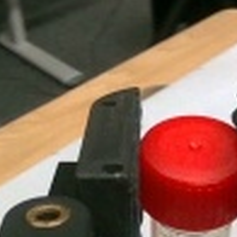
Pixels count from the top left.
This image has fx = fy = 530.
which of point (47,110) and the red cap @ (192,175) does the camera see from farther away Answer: Point (47,110) is deeper.
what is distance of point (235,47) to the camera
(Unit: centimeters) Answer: It's 61.4 centimeters away.
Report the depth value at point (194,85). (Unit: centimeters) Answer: Close to 55.2 centimeters.
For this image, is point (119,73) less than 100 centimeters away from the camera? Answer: yep
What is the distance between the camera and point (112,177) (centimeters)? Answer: About 7.4 centimeters from the camera.
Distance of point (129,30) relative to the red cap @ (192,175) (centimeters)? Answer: About 201.2 centimeters.
